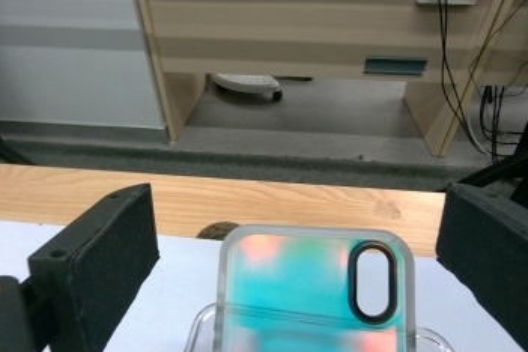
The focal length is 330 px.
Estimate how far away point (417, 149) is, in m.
1.462
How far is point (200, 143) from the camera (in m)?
1.496
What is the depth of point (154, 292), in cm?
22.1
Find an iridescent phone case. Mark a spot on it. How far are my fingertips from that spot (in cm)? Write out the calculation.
Where the fingertips would meet: at (294, 196), depth ~ 11.2 cm
Iridescent phone case: at (289, 312), depth ~ 12.9 cm
Ahead = object depth - fingertip depth = 12.9 - 11.2 = 1.7 cm
Right of the fingertips ~ 0.0 cm
Down from the fingertips ~ 4.7 cm
Total distance = sqrt(ahead**2 + right**2 + down**2) = sqrt(1.7**2 + 0.0**2 + 4.7**2) = 5.0 cm
